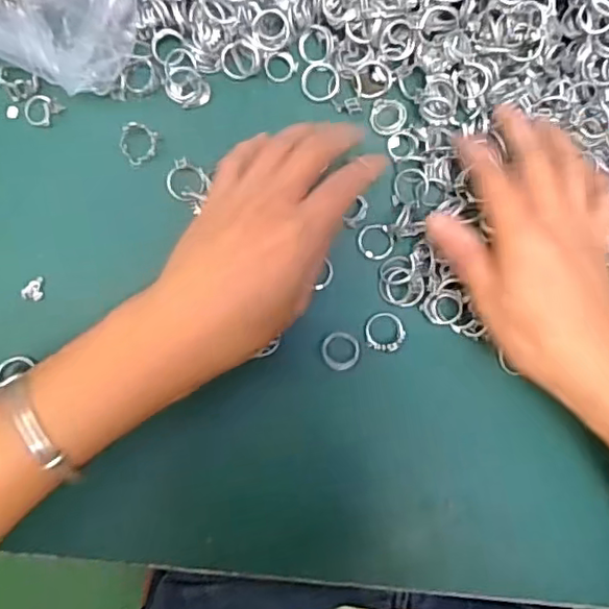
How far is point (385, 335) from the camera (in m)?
0.350
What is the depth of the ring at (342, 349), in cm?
34.7
